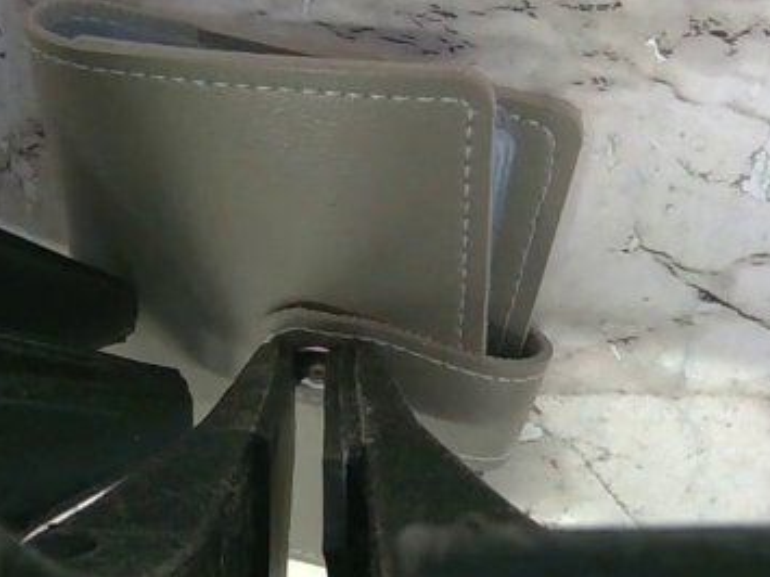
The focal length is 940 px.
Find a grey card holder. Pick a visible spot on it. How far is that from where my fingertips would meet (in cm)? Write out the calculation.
Where the fingertips would meet: pixel (317, 361), depth ~ 14.9 cm
Grey card holder: pixel (311, 194), depth ~ 13.2 cm
Ahead = object depth - fingertip depth = 13.2 - 14.9 = -1.7 cm
Right of the fingertips ~ 0.0 cm
Down from the fingertips ~ -2.5 cm
Total distance = sqrt(ahead**2 + right**2 + down**2) = sqrt((-1.7)**2 + 0.0**2 + (-2.5)**2) = 3.0 cm
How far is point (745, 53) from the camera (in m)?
0.12
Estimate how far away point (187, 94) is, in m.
0.13
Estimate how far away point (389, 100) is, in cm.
12.0
